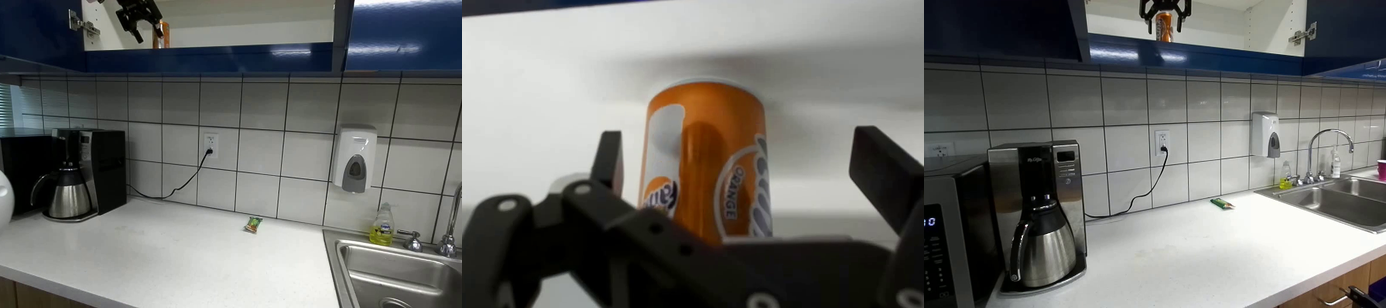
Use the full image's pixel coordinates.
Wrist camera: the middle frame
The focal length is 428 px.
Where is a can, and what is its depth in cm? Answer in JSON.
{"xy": [703, 148], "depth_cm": 17.1}
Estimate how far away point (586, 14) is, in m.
0.164
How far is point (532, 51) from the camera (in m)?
0.186
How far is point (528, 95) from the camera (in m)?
0.218
